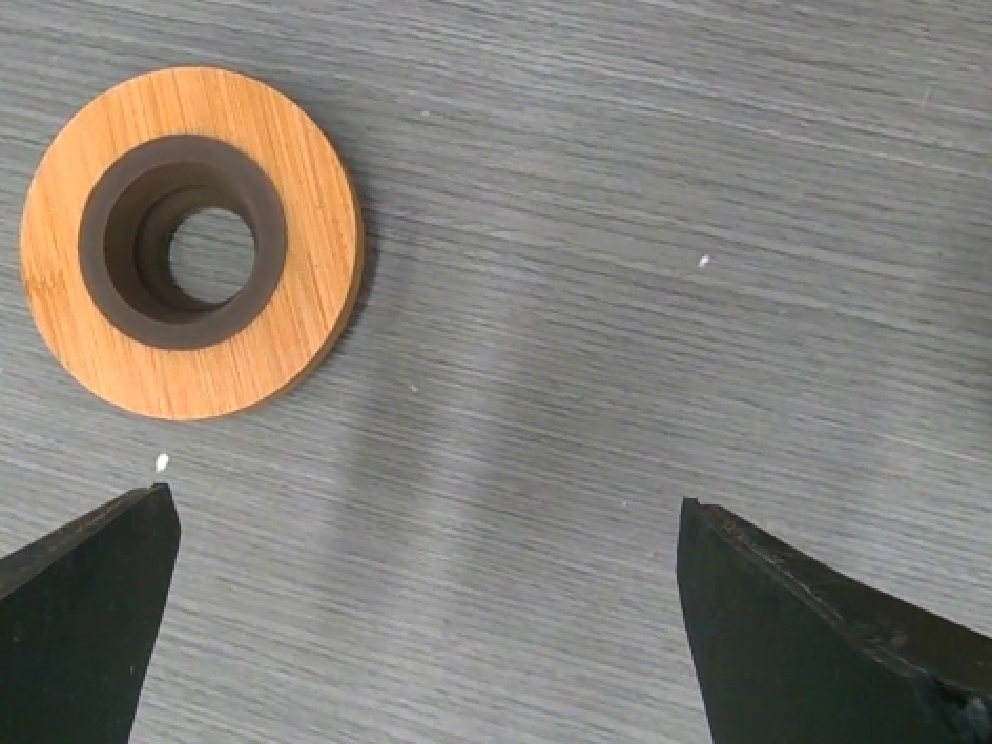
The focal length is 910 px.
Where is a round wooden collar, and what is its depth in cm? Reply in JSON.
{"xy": [188, 141], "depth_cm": 25.5}
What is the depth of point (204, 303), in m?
0.280
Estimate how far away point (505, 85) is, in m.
0.269
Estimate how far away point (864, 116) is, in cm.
25.6
